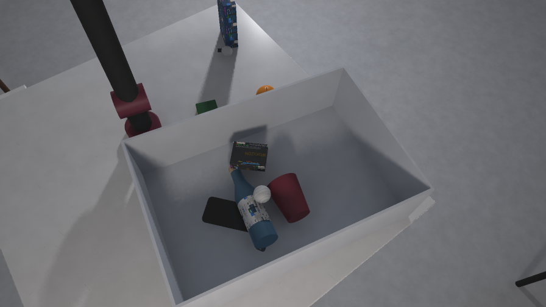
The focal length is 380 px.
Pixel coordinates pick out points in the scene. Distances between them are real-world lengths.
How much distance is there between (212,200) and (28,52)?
7.100 feet

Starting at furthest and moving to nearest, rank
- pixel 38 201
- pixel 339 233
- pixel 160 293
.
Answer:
pixel 38 201 → pixel 160 293 → pixel 339 233

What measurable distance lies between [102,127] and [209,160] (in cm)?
33.3

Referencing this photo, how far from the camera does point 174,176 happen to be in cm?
101.9

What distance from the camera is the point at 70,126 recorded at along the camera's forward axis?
1.09 metres

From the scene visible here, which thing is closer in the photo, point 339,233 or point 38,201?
point 339,233

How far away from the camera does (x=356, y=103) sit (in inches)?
40.10

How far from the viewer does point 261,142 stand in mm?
1084

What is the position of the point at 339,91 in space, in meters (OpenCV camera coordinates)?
(0.189, -0.179, 1.087)

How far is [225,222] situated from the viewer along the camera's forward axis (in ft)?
3.13

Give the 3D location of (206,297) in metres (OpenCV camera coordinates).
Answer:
(-0.128, 0.279, 0.735)

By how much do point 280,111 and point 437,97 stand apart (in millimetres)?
1676

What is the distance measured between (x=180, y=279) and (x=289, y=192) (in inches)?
12.92

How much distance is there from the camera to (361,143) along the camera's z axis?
1.07 m

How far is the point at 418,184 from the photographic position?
2.908 feet

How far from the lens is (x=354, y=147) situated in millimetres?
1087

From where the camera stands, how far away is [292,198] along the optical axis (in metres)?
0.92

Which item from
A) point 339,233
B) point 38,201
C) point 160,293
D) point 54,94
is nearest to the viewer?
point 339,233

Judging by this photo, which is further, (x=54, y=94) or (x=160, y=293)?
(x=54, y=94)

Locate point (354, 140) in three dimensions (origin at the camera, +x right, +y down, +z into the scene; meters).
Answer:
(0.236, -0.038, 1.099)

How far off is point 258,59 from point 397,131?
1.27 meters

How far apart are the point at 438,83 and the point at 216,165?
1912mm

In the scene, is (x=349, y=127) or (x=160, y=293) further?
(x=349, y=127)
